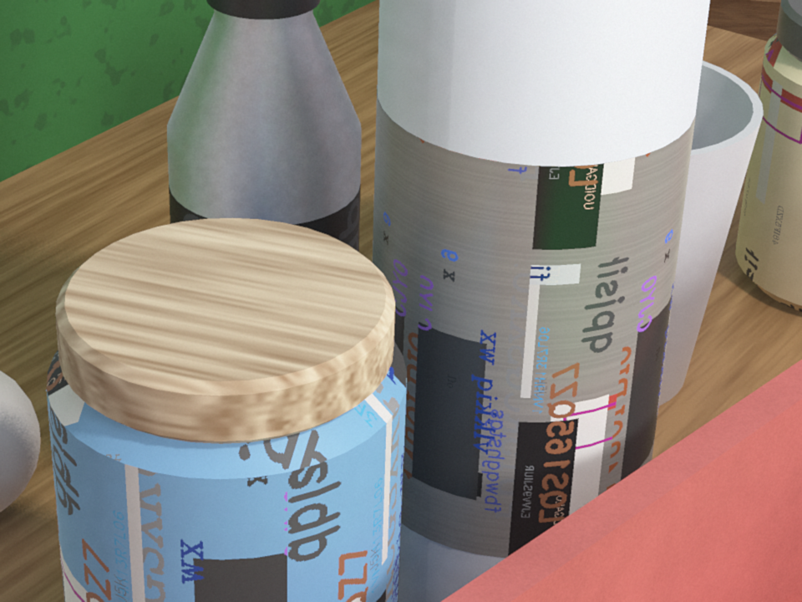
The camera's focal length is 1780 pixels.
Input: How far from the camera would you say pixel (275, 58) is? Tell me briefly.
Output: About 46.0 cm.
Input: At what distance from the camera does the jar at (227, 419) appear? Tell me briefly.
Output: Depth: 35.3 cm.
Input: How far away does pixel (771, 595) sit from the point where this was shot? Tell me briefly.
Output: Looks like 48.8 cm.
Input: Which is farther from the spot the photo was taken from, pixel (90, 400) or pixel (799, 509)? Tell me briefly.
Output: Farther: pixel (799, 509)
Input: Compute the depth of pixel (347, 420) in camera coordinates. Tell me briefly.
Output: Estimated at 36.9 cm.
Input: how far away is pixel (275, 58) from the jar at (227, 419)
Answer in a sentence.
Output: That's roughly 13.7 cm.
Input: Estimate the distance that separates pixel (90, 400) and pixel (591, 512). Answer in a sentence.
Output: They're about 11.9 cm apart.
